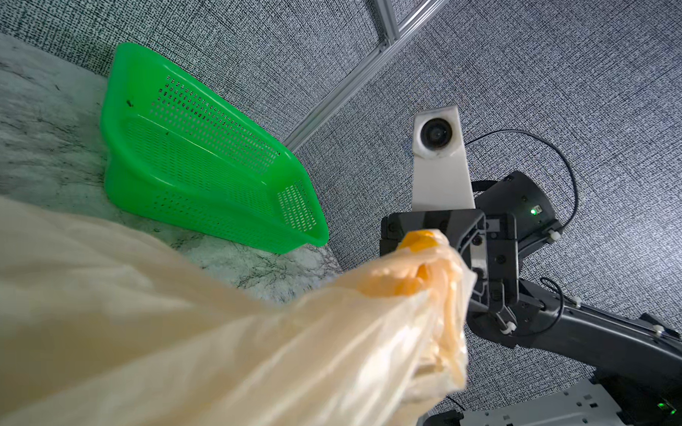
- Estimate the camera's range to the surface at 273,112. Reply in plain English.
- The camera is separated from the surface at 273,112 by 29in.
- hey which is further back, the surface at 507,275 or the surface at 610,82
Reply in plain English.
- Of the pair the surface at 507,275 and the surface at 610,82, the one farther out is the surface at 610,82.
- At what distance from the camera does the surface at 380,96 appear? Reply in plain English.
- The camera sees the surface at 380,96 at a depth of 30in.
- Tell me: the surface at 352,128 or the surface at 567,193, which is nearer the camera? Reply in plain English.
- The nearer to the camera, of the surface at 352,128 and the surface at 567,193, is the surface at 567,193.
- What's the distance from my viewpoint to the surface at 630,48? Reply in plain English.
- The camera sees the surface at 630,48 at a depth of 22in.
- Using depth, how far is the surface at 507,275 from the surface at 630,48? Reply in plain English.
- The vector from the surface at 507,275 to the surface at 630,48 has a length of 29in.
